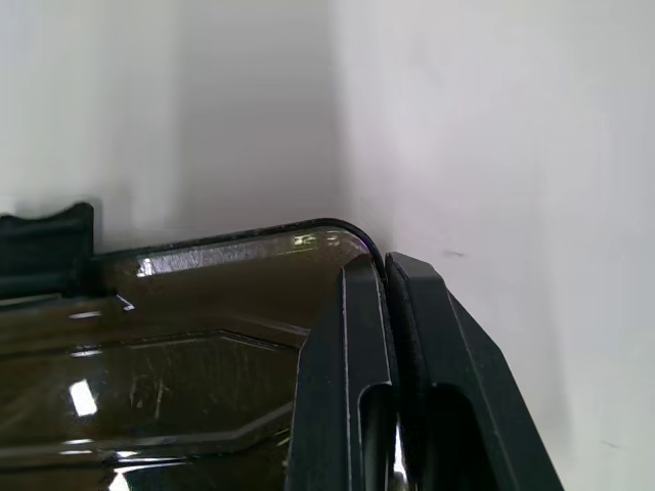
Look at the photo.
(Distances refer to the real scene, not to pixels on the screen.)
est. distance point x=387, y=258 to point x=200, y=335: 5.3cm
depth at point x=200, y=335: 10.6cm
depth reading for point x=364, y=102: 11.4cm
distance from point x=639, y=412 to point x=191, y=186: 13.2cm
sensor-to-point x=639, y=412 distance: 9.9cm
